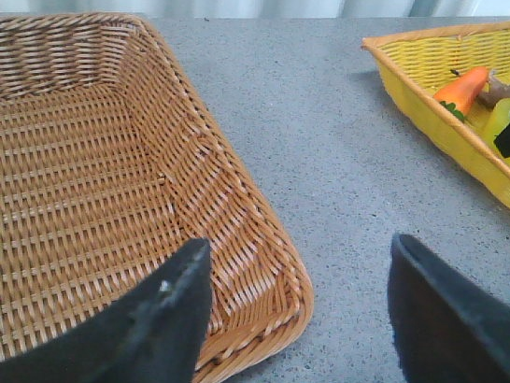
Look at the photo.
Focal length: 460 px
Determine the left-right offset of the brown wicker basket located at <93, 178> from the fingertips. 5.8 in left
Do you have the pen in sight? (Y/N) N
Say the depth of the yellow basket located at <438, 132>. 17.6 in
